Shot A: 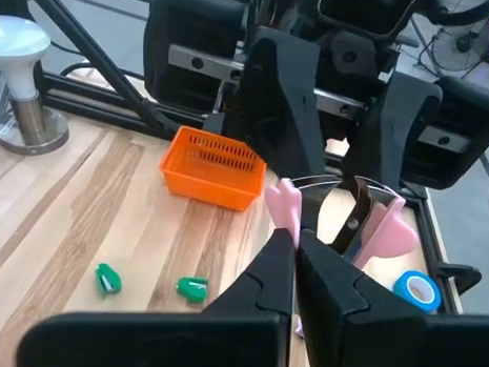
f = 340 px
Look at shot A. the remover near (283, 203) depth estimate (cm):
11
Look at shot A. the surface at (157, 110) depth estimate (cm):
61
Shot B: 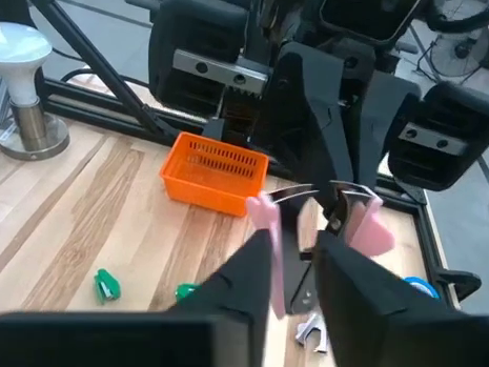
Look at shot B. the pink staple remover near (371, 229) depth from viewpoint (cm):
12
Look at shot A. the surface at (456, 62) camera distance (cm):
338
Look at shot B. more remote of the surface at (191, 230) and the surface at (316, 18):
surface at (191, 230)
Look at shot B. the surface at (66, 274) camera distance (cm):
43
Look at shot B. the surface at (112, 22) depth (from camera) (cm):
276
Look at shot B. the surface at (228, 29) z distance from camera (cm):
16
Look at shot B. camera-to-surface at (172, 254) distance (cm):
48
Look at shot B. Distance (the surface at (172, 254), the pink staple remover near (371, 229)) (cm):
39
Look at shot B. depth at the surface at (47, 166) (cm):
54
